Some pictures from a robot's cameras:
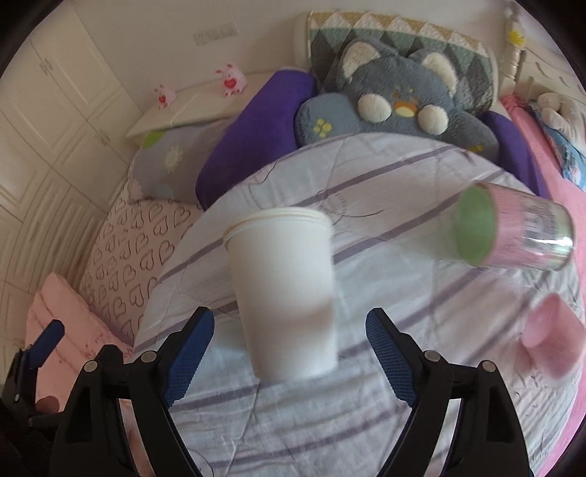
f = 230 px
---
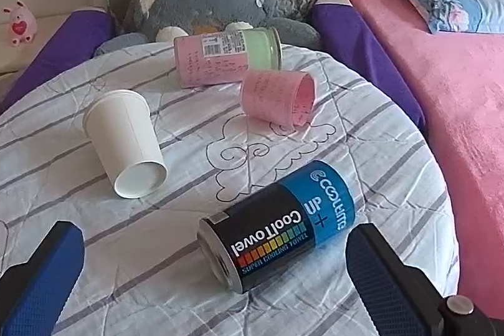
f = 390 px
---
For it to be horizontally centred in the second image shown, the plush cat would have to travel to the right.
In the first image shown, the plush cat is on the right.
